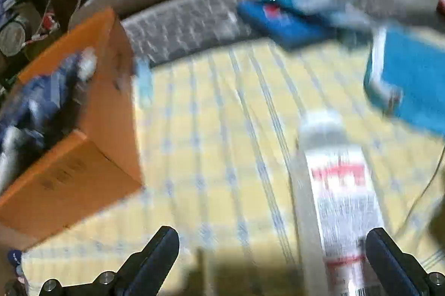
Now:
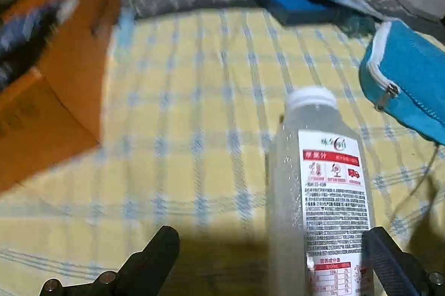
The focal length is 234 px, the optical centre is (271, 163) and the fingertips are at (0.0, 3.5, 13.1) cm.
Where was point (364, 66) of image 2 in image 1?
[367, 78]
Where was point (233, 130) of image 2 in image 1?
[260, 161]
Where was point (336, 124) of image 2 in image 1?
[341, 142]
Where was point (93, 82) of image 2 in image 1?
[127, 133]
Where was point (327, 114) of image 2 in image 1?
[333, 134]
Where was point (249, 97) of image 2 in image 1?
[269, 129]
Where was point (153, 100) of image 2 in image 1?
[185, 143]
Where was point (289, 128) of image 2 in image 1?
[302, 152]
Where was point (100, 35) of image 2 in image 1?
[123, 88]
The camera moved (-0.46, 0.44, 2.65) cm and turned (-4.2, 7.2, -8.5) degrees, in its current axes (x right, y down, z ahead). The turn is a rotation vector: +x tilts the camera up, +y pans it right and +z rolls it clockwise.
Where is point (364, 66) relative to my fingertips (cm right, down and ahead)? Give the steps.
Match in image 1: (367, 78)
Lens distortion: too large to triangulate
Estimated depth ~ 22.4 cm
Right of the camera ~ 10.1 cm
Down from the camera ~ -10.7 cm
Offset = (right, down, depth) - fingertips = (10.1, -10.7, 22.4) - (0.0, 3.5, 13.1) = (10.1, -14.2, 9.3) cm
Is that point where the fingertips would close? no
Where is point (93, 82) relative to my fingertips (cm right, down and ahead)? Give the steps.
Match in image 1: (127, 133)
Lens distortion: too large to triangulate
Estimated depth ~ 14.9 cm
Right of the camera ~ -15.5 cm
Down from the camera ~ -7.1 cm
Offset = (right, down, depth) - fingertips = (-15.5, -7.1, 14.9) - (0.0, 3.5, 13.1) = (-15.5, -10.6, 1.8) cm
Is that point where the fingertips would close? no
